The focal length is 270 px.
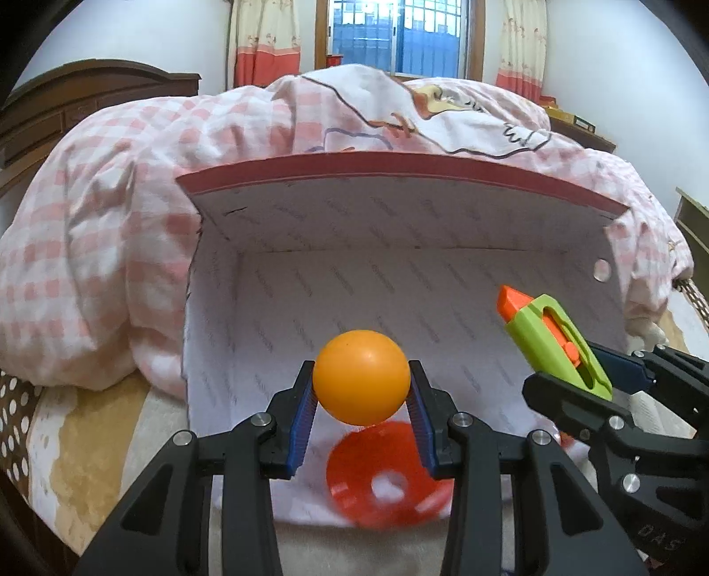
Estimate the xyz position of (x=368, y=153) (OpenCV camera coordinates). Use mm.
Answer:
(4, -61, 105)

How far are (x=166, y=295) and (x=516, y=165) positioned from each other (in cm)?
29.2

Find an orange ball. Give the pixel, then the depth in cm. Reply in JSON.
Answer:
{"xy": [361, 377], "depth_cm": 9.1}

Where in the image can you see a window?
(394, 35)

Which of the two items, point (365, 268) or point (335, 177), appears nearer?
point (335, 177)

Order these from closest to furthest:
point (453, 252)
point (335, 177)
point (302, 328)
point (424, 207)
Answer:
1. point (335, 177)
2. point (424, 207)
3. point (302, 328)
4. point (453, 252)

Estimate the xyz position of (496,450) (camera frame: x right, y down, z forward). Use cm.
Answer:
(3.8, 4.3, 6.1)

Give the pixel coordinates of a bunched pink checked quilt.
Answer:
[111, 221]

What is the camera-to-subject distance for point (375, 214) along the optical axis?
0.152 metres

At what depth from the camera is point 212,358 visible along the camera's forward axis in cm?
13.8

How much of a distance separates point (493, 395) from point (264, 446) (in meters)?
0.156

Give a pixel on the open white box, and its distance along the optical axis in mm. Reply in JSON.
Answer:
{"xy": [399, 212], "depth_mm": 151}

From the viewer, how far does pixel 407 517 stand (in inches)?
3.91

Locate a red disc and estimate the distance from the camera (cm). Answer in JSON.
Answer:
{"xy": [385, 478], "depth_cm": 11.8}

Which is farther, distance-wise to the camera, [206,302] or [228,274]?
[228,274]

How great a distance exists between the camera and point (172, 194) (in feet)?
0.459

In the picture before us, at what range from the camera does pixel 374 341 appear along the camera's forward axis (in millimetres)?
100

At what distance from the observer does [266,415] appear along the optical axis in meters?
0.078

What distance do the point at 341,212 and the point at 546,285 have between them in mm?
178

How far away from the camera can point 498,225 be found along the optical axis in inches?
6.28

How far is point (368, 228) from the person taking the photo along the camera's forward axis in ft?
0.548

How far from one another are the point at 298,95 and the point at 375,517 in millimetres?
282
